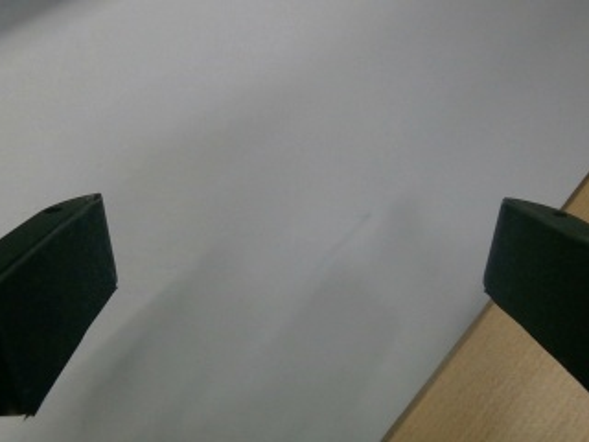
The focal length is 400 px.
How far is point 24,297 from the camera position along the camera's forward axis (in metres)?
0.061

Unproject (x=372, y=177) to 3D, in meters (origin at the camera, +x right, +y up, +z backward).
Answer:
(0.028, 0.016, -0.148)

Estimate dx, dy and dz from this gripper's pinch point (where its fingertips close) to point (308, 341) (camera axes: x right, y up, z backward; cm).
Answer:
(0.0, -3.4, -0.8)

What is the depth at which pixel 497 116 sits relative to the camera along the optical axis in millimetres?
166

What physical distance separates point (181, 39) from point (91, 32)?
0.040m

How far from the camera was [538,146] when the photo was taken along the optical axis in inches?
6.31

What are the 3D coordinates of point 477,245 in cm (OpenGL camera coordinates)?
(6.2, -0.8, -13.9)

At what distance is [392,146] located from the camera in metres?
0.155

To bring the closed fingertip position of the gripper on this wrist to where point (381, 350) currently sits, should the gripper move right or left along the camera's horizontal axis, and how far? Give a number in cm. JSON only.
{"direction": "right", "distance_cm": 2.2}

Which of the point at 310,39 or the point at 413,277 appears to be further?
the point at 310,39

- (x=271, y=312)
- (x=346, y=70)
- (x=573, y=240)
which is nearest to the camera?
(x=573, y=240)

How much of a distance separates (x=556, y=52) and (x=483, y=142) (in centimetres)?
6.8

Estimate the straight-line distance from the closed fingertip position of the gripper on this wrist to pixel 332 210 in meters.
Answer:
0.030

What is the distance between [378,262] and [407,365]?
0.107ft

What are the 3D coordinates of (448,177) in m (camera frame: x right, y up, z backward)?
(0.056, 0.016, -0.150)

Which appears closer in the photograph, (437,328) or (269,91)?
(437,328)

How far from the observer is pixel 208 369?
11.4cm

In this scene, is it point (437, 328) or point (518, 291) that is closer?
point (518, 291)

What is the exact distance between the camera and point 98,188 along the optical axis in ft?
0.447

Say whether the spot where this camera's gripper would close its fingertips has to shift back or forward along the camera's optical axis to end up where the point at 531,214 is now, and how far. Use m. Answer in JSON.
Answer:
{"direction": "back", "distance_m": 0.030}

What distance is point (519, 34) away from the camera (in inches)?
7.39

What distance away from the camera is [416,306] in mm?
128

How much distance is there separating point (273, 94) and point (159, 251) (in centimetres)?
7.8

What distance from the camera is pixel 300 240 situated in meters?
0.134

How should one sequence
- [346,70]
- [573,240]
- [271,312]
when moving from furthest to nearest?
[346,70] → [271,312] → [573,240]

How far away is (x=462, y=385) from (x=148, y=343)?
0.093m

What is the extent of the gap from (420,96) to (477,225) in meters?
0.059
